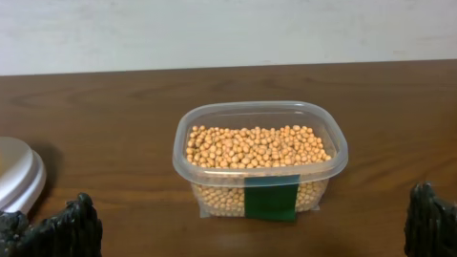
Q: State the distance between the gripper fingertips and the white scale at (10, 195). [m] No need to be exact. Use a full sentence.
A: The gap between the jaw tips and the white scale at (10, 195) is about 0.29 m.
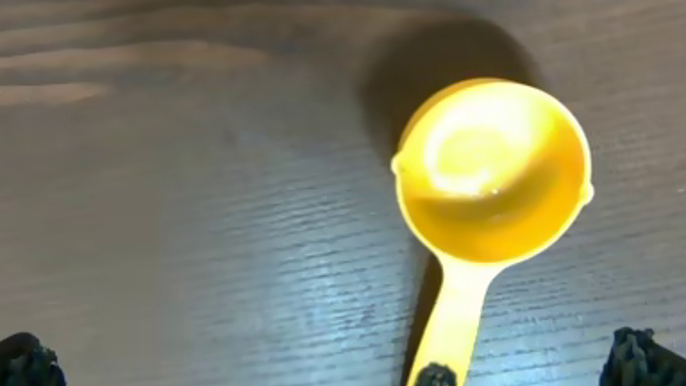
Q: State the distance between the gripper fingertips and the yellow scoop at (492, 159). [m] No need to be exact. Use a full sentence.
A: The gap between the jaw tips and the yellow scoop at (492, 159) is about 0.14 m.
